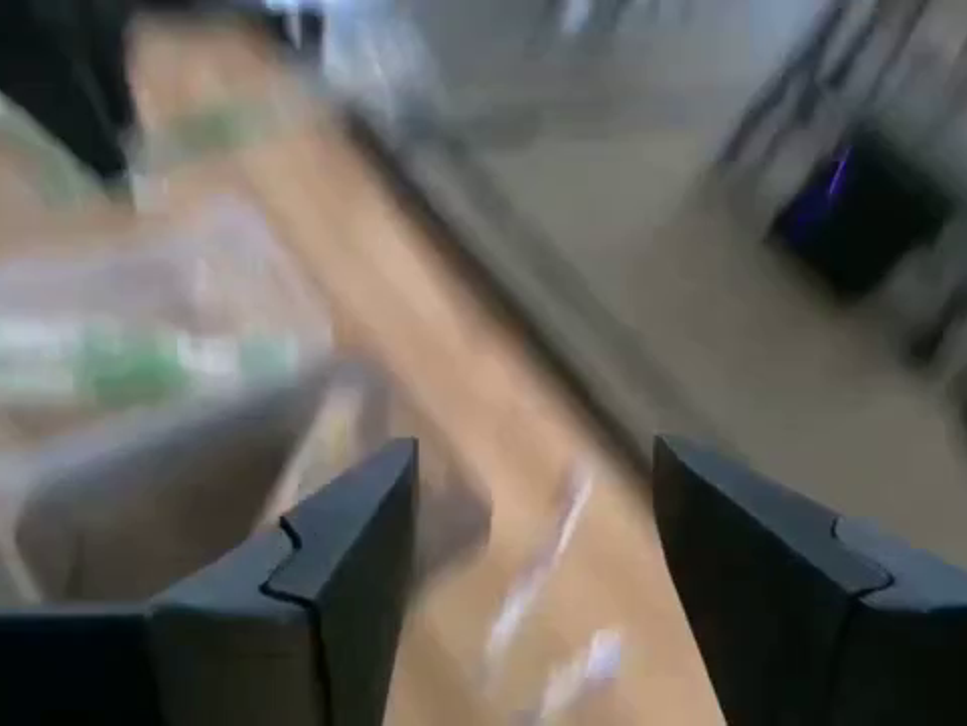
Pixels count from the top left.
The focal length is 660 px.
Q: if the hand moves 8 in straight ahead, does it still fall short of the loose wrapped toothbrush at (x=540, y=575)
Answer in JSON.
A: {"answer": true}
